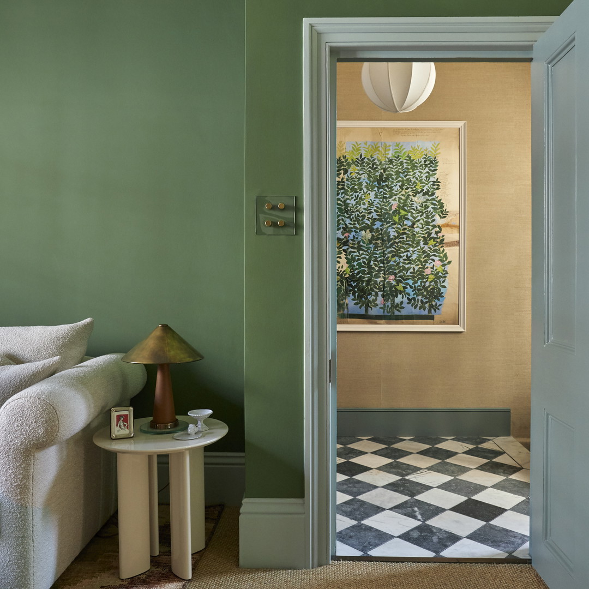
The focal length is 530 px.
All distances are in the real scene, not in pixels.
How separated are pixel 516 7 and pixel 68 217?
2242 millimetres

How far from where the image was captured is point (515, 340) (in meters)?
3.82

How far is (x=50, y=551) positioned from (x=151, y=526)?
0.39m

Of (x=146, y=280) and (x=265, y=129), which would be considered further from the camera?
(x=146, y=280)

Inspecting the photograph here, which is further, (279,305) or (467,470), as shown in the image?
(467,470)

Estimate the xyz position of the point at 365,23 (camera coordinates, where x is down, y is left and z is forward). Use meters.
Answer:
(-1.03, -0.27, 2.02)

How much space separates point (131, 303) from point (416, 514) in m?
1.78

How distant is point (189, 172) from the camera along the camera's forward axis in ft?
8.87

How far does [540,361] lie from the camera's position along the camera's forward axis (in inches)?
79.3

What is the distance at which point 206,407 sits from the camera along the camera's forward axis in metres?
2.72

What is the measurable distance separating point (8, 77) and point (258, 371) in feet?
6.68

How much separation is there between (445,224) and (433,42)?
1918mm

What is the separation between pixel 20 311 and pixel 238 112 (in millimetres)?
1522

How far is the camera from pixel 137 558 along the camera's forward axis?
2.01 meters

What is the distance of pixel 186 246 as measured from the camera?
8.91ft

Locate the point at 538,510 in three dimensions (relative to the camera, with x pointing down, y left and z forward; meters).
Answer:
(0.83, -0.94, 2.04)

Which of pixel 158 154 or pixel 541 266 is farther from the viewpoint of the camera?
pixel 158 154

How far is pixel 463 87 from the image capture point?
3.79m

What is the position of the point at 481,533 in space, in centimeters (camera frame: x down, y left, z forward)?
(108, -85, 240)

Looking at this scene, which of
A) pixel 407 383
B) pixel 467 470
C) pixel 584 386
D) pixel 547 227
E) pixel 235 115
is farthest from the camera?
pixel 407 383

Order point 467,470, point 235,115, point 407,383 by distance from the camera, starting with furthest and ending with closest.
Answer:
point 407,383, point 467,470, point 235,115

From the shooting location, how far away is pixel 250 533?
2092 millimetres

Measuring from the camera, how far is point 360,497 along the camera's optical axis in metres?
2.85
